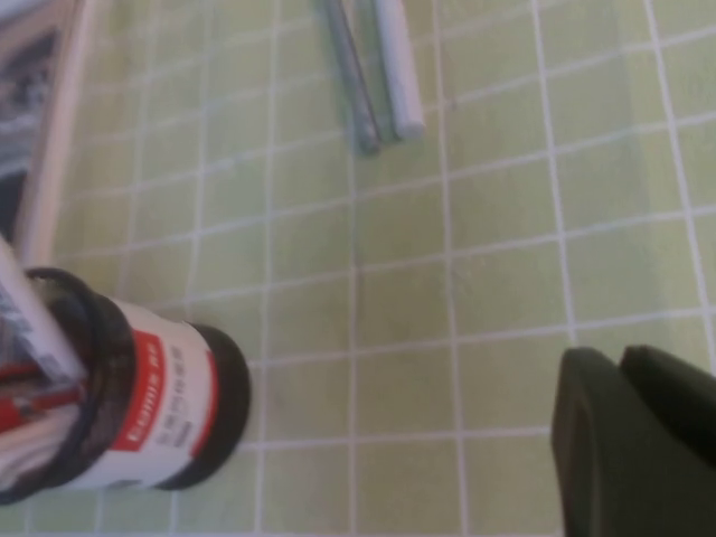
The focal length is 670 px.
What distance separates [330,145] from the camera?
347mm

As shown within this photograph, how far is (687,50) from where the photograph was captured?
10.99 inches

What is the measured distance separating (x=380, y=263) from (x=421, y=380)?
0.059 metres

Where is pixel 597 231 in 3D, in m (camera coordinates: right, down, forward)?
(0.100, -0.018, 0.273)

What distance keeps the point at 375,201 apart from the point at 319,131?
2.23 inches

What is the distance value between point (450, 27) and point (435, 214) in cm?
10.0

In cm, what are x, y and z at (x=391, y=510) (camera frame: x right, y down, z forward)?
(1.7, 9.6, 27.8)

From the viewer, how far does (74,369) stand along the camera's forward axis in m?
0.271

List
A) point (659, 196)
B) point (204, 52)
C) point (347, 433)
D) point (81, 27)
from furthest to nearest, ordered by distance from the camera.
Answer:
point (81, 27), point (204, 52), point (347, 433), point (659, 196)

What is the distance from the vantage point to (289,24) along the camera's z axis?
38.8cm

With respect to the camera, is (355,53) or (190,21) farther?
(190,21)

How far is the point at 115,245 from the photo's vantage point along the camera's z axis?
0.395 metres

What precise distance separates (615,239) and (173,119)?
26.3 cm

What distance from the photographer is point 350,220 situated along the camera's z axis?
327 millimetres

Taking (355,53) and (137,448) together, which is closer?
(137,448)

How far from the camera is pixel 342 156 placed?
0.342m

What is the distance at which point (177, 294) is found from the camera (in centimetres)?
36.3

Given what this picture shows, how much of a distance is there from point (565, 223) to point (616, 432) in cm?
20.3

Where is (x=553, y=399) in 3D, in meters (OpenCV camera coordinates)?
(0.078, 0.047, 0.259)

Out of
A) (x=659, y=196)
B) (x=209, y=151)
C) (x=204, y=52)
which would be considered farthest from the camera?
(x=204, y=52)

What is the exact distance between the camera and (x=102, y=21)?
467mm

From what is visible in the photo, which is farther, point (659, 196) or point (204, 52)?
point (204, 52)

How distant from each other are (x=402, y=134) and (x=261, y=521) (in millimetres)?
190
